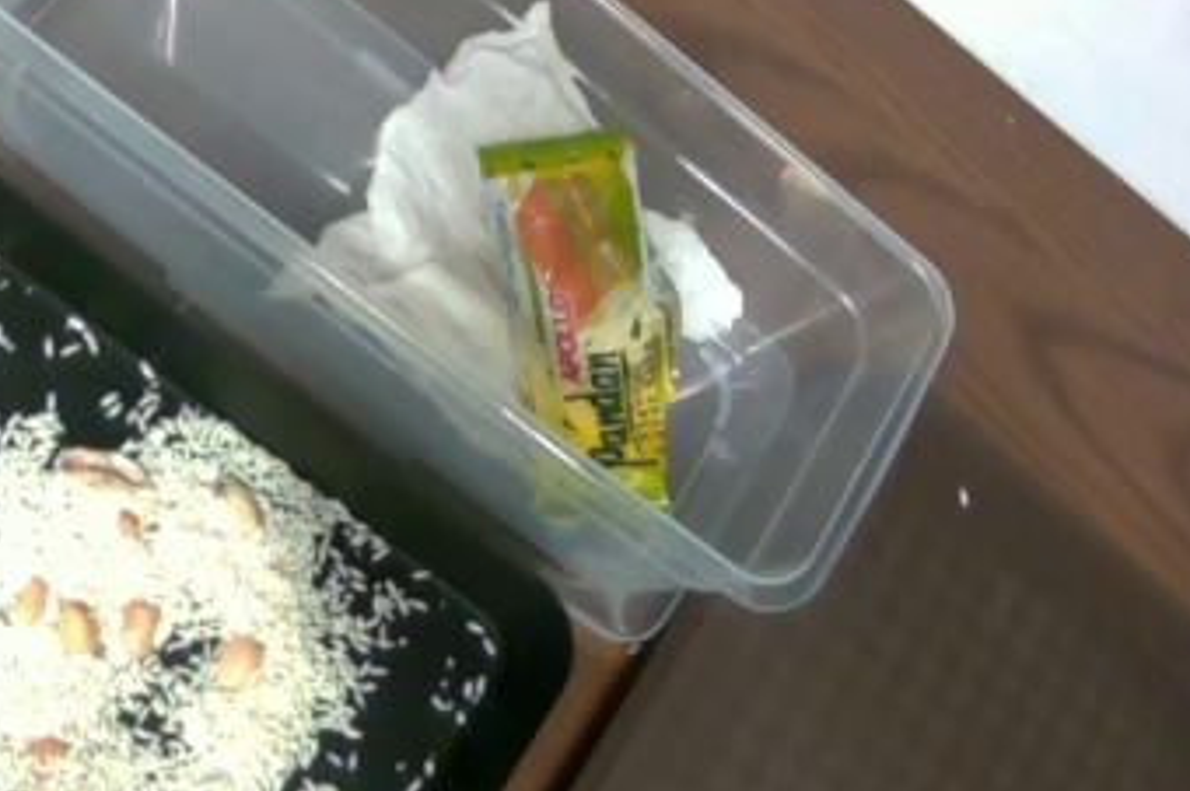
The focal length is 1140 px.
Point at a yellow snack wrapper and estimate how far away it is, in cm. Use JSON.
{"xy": [600, 313], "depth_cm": 39.6}
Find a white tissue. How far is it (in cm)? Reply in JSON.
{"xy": [411, 250], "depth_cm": 40.4}
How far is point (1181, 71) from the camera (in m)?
0.487
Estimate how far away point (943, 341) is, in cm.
36.0
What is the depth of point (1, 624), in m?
0.358
